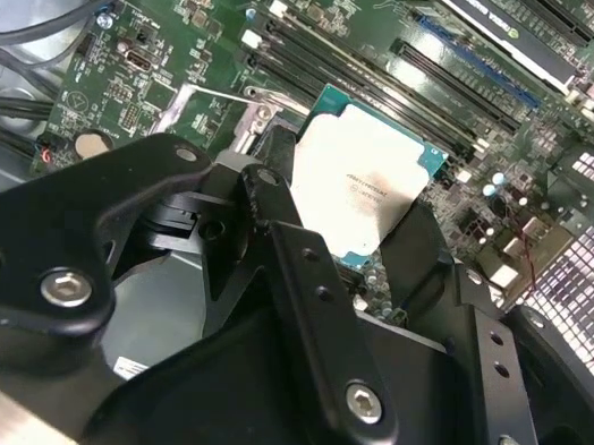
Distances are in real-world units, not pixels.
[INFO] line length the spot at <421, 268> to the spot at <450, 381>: 50 mm
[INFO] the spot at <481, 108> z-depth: 265 mm
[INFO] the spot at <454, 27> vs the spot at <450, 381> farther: the spot at <454, 27>
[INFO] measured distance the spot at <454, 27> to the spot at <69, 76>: 214 mm
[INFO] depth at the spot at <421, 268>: 131 mm
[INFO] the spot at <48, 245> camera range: 67 mm
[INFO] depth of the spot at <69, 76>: 263 mm
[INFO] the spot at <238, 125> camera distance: 264 mm
